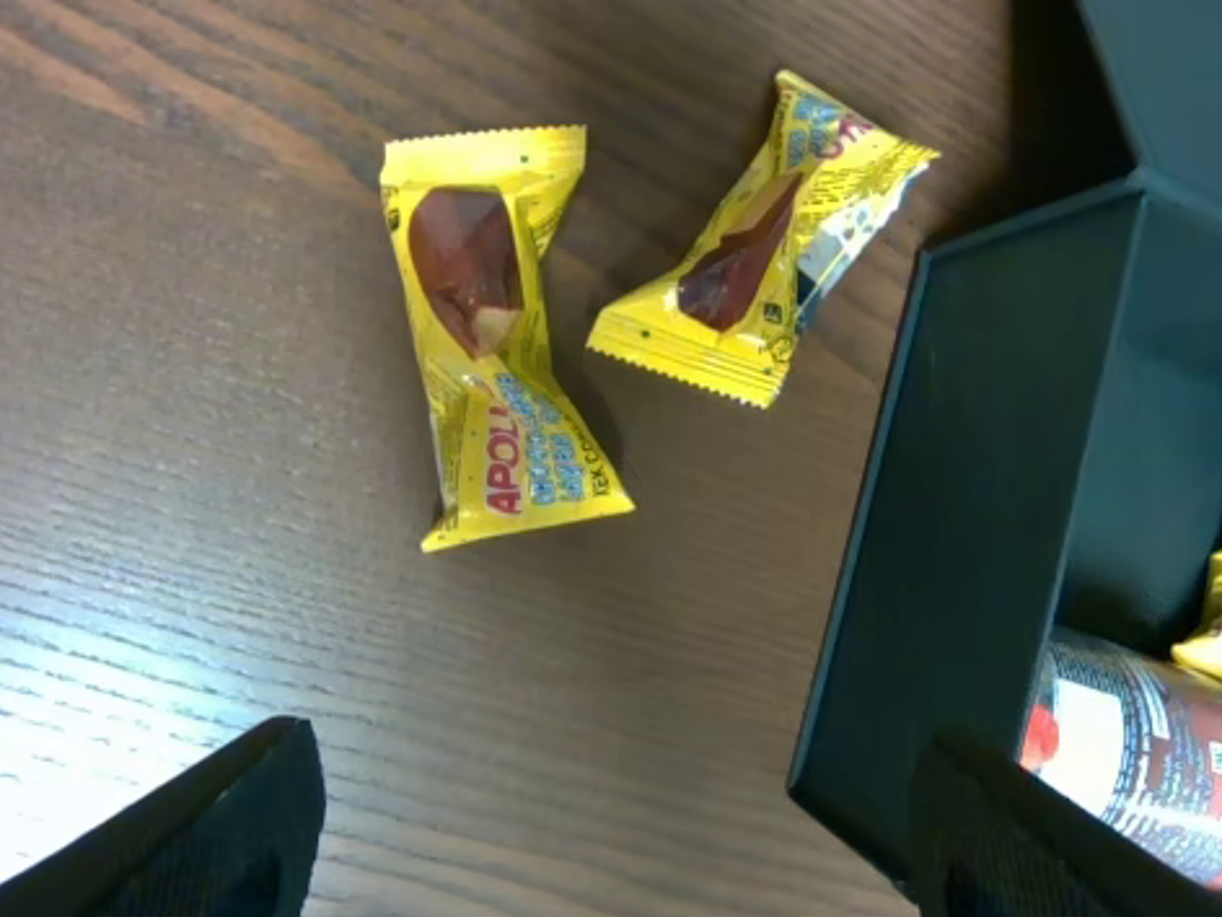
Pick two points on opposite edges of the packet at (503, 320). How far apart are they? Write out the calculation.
Real size ≈ 10.2 cm
Endpoints: (482, 134), (528, 530)
Apparent size = √((528 − 482)² + (530 − 134)²) = 399 px
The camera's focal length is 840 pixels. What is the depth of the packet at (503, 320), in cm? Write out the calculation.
Distance from the camera = focal length × real size / apparent size = 840 × 10.2 / 399 = 21.5 cm
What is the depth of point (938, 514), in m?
0.237
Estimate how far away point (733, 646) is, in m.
0.258
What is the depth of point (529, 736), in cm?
23.8
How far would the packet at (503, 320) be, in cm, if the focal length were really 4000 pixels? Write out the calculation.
Distance from the camera = focal length × real size / apparent size = 4000 × 10.2 / 399 = 102.3 cm
